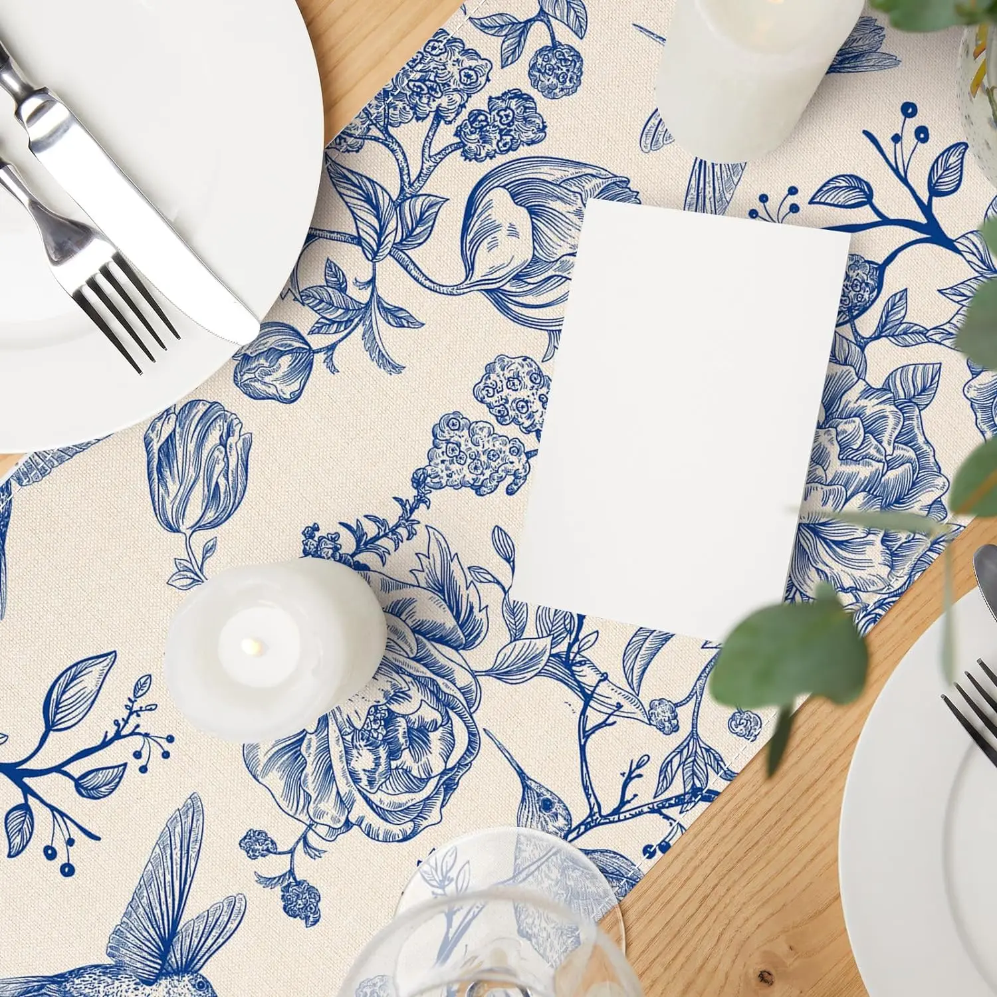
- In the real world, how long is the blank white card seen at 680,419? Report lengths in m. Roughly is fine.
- 0.16 m
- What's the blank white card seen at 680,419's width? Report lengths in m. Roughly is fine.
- 0.10 m
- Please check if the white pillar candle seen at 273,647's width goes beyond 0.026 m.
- yes
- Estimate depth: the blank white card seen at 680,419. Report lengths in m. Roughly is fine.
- 0.55 m
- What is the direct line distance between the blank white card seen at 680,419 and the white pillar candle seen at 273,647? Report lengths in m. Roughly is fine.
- 0.18 m
